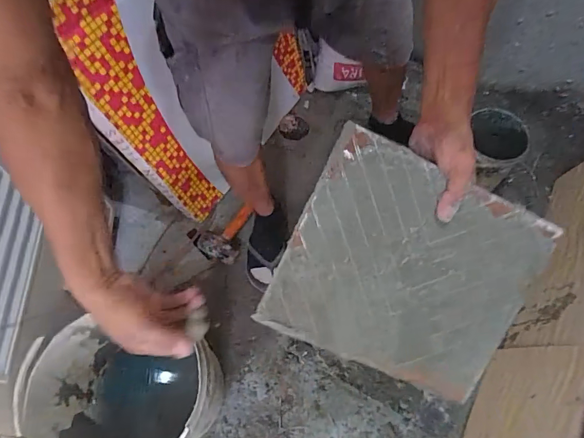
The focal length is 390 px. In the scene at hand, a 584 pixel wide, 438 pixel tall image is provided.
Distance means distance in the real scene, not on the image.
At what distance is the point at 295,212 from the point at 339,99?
1.483 feet

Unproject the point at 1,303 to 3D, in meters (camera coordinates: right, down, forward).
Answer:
(-0.476, 0.139, 0.664)

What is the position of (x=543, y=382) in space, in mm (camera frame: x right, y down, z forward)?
(517, 335, 754)

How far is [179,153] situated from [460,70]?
775 millimetres

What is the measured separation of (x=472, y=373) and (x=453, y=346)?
4.6 cm

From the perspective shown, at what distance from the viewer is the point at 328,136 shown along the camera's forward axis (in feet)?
4.48

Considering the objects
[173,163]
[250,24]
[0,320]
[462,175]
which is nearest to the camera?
[462,175]

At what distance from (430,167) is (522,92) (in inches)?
49.79

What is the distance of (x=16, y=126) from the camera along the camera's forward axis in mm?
376

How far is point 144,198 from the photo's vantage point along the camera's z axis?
1172 millimetres

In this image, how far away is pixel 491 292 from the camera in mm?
468

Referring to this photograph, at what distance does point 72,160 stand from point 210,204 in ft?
2.44

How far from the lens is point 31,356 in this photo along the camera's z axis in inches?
26.70

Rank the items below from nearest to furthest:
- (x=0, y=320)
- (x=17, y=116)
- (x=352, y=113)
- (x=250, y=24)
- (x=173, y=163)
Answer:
(x=17, y=116)
(x=250, y=24)
(x=0, y=320)
(x=173, y=163)
(x=352, y=113)

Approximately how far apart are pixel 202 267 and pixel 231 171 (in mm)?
380

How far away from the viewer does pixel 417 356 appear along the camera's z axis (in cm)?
47.2

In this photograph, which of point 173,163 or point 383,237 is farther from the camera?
point 173,163

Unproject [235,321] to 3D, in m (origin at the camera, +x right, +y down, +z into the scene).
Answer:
(-0.145, 0.267, 1.017)

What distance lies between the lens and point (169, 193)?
1036mm

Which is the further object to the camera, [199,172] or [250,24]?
[199,172]

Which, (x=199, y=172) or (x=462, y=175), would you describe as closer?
(x=462, y=175)

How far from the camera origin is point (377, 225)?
446 millimetres

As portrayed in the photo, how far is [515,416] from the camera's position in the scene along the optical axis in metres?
0.77
